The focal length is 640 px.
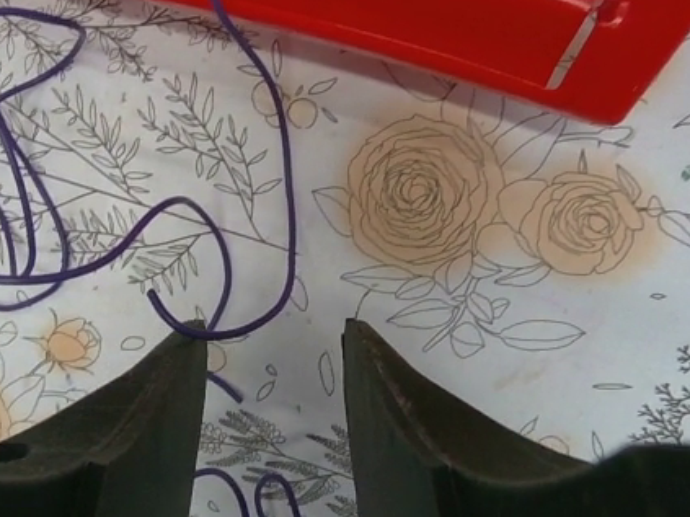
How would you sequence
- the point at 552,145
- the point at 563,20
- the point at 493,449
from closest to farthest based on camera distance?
the point at 493,449, the point at 563,20, the point at 552,145

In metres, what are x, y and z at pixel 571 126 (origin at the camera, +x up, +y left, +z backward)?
(0.033, -0.056, -0.164)

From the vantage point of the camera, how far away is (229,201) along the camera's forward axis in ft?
0.589

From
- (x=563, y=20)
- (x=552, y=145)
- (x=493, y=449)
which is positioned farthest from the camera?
(x=552, y=145)

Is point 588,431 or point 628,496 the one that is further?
point 588,431

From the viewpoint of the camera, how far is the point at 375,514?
0.330ft

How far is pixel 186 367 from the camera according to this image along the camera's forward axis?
0.112 metres

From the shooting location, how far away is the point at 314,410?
187mm

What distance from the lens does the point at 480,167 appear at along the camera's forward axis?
16.9 centimetres

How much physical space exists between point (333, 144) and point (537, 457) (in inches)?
4.45

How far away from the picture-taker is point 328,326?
18.2 centimetres

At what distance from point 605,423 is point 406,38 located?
113mm

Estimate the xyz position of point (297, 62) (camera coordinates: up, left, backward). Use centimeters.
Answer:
(5.2, 1.3, -17.1)

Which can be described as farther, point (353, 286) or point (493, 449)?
point (353, 286)

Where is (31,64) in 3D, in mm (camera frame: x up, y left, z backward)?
(58, 93, -181)

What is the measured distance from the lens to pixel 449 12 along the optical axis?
126 mm

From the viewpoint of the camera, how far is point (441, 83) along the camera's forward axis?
16.7 cm

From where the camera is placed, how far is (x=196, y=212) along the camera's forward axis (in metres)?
0.181

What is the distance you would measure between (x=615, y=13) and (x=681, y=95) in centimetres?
5.5

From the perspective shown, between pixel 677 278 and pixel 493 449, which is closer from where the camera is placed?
pixel 493 449

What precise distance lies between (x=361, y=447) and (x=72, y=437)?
0.056 meters

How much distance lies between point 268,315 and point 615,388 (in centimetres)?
9.4

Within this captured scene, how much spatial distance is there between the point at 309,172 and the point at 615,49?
8.2 cm
